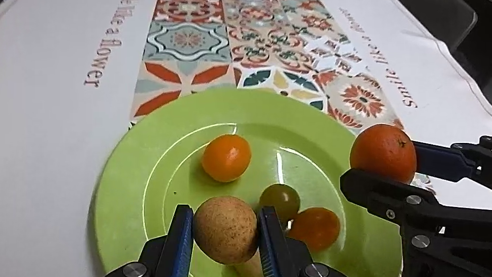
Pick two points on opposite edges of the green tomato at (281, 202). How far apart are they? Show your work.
True span ≈ 2.7 cm
Edges: (264, 189), (296, 213)
Span in pixels = sqrt((296 - 264)^2 + (213 - 189)^2) = 40 px
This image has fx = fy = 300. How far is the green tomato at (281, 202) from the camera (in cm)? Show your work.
Distance = focal length * true span / span in pixels = 300 * 2.7 / 40 = 20.2 cm
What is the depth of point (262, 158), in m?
0.238
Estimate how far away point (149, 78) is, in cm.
29.5
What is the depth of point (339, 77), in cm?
34.5
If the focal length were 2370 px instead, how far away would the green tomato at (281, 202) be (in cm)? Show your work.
Distance = focal length * true span / span in pixels = 2370 * 2.7 / 40 = 160.0 cm
